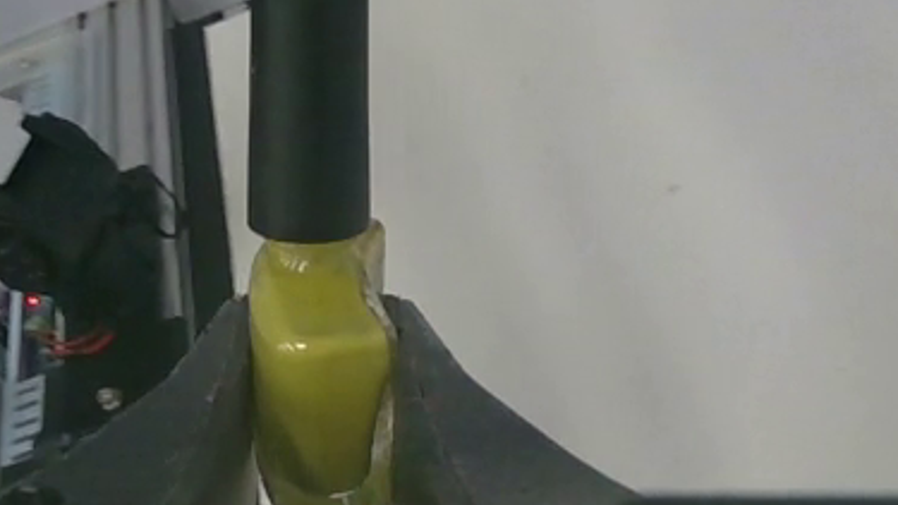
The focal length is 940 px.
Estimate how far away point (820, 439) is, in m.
0.438
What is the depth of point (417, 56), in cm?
66.6
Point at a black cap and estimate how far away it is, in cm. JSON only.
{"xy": [310, 94], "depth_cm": 11.3}
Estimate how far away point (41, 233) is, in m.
0.511
